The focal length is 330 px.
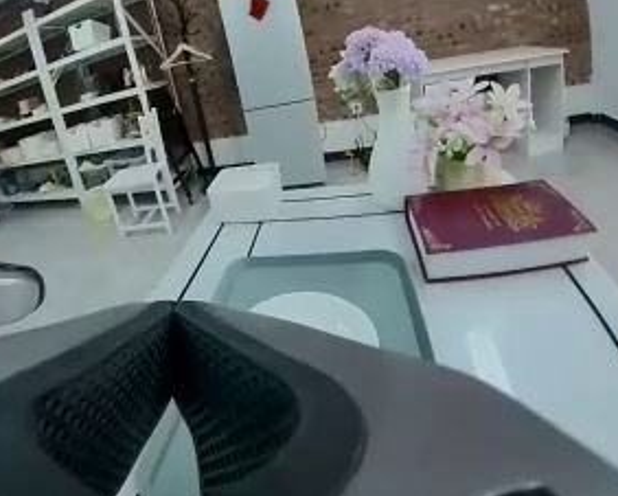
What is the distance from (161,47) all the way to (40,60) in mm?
1141

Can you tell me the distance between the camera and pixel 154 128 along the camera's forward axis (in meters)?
2.077

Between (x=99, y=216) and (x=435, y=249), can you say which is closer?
(x=435, y=249)

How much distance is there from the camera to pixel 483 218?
0.458 m

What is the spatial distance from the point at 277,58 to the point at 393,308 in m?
2.066

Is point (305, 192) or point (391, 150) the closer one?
point (391, 150)

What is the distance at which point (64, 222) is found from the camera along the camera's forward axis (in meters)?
2.595

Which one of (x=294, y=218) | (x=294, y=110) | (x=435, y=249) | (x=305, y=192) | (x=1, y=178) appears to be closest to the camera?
(x=435, y=249)

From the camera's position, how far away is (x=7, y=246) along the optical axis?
225.1 cm

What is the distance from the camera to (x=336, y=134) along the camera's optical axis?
9.384ft

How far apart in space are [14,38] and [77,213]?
6.219ft

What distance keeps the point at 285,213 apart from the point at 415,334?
0.339 m

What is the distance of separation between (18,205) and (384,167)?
4.463 metres

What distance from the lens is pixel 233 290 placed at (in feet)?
1.525

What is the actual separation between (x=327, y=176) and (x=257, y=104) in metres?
0.846

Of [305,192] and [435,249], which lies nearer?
[435,249]

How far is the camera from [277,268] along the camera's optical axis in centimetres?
50.0

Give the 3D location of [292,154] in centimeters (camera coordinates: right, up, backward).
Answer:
(-9.8, 66.1, -238.3)

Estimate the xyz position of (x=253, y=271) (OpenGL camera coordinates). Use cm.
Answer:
(-8.0, -3.5, -49.9)

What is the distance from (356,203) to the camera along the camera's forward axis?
2.103 feet

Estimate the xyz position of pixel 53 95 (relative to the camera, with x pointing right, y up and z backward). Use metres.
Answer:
(-2.181, 1.260, -2.089)

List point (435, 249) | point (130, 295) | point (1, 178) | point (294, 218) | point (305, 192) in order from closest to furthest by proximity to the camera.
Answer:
point (435, 249) → point (294, 218) → point (305, 192) → point (130, 295) → point (1, 178)

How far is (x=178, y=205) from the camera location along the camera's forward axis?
8.102 ft
